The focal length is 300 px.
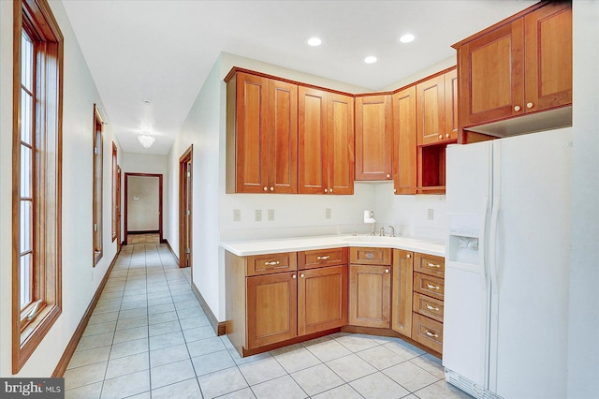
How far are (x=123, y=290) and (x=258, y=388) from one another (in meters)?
3.16

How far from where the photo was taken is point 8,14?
1312 mm

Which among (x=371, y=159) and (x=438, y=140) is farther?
(x=371, y=159)

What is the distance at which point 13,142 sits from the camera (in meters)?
1.35

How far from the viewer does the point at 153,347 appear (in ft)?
8.77

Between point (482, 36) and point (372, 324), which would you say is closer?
point (482, 36)

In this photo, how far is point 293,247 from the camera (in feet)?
8.51

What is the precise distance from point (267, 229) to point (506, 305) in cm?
208

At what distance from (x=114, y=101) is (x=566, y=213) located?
516 cm

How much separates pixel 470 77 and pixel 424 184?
3.61ft

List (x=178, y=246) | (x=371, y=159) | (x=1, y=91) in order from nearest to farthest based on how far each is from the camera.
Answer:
1. (x=1, y=91)
2. (x=371, y=159)
3. (x=178, y=246)

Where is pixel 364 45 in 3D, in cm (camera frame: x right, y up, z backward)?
(60, 142, -277)

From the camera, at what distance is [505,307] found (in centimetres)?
180

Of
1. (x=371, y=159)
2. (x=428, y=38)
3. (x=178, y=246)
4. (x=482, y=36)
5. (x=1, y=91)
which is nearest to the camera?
(x=1, y=91)

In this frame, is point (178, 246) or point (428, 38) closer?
point (428, 38)

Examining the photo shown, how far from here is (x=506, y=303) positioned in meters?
1.79

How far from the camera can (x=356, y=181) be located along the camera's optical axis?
341 cm

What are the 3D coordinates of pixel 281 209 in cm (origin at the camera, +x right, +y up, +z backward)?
(-19, -10, -321)

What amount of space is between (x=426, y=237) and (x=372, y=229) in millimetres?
702

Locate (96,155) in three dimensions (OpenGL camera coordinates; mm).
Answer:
(-2664, 584, -3945)

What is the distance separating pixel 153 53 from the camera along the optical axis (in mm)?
2953

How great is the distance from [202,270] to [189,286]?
1149 millimetres

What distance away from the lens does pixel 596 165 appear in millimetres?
1382
